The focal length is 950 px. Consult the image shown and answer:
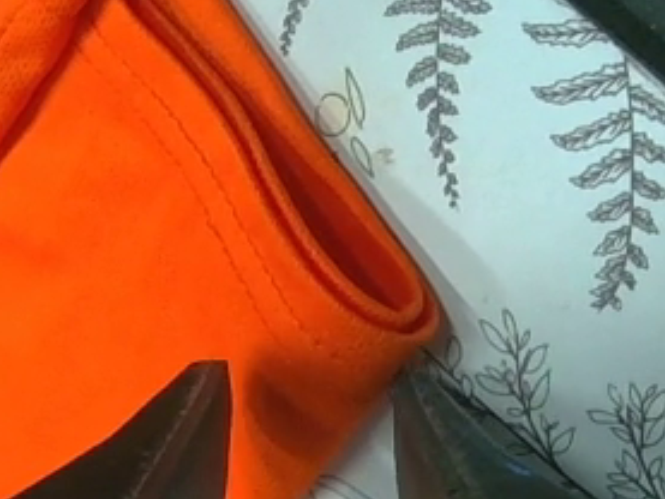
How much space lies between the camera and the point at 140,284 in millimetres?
178

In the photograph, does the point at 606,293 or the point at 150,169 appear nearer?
the point at 606,293

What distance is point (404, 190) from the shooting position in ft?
0.506

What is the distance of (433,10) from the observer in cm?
15.1

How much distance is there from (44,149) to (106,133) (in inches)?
0.74

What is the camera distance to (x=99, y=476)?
0.314ft

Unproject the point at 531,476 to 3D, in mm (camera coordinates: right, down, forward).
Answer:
(21, 24, 98)

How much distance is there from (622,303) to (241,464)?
69mm

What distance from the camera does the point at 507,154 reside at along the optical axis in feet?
0.473

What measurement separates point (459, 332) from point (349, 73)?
48 millimetres

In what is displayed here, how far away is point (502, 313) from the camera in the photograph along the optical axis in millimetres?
144

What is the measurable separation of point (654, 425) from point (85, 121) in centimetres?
11.7

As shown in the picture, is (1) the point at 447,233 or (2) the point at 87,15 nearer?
(1) the point at 447,233

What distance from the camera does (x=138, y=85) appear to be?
17.2 cm

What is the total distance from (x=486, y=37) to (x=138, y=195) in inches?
2.80

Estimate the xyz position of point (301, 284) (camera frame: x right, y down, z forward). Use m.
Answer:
(-0.005, 0.005, 0.144)

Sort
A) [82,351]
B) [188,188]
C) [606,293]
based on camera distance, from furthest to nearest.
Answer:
[82,351] → [188,188] → [606,293]

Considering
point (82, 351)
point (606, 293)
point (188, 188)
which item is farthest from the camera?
point (82, 351)

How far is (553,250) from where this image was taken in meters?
0.140

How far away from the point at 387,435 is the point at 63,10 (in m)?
0.096

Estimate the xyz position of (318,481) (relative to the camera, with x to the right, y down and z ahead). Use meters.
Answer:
(-0.003, 0.040, 0.164)

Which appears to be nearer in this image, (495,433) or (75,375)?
(495,433)

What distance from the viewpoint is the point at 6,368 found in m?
0.200
